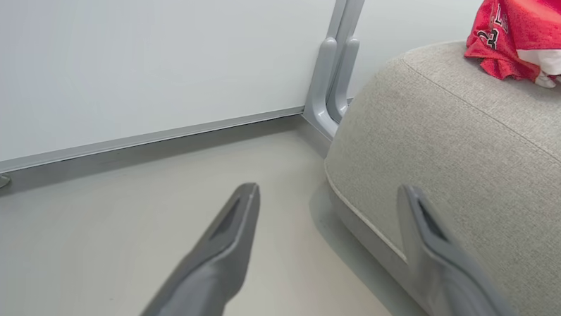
**Okay, how far behind the spot at pixel <414, 73> does the spot at pixel <216, 191> sit?**
That's about 21.0 centimetres.

**Okay, how far behind the spot at pixel <13, 255> does the spot at pixel <48, 195> sit?**
That's about 8.3 centimetres.

**Okay, how far behind the spot at pixel <162, 303> does the spot at pixel <359, 166> sit?**
That's about 39.7 centimetres.

